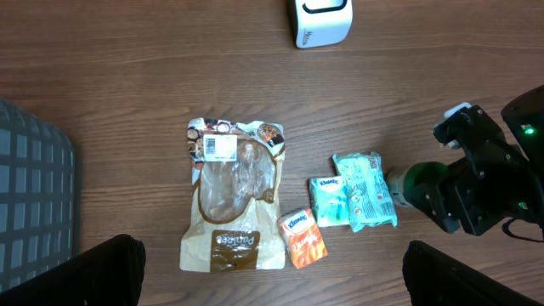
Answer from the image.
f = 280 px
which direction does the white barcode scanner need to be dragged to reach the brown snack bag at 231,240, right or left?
Left.

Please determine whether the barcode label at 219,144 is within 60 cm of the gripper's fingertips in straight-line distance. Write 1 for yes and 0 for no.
1

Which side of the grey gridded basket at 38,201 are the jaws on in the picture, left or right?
Right.

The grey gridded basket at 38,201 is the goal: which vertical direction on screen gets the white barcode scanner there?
Down.

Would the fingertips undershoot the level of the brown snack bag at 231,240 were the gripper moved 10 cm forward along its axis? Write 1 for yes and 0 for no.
1

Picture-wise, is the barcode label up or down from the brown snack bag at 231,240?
Up.

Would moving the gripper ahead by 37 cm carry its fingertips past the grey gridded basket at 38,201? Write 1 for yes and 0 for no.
1

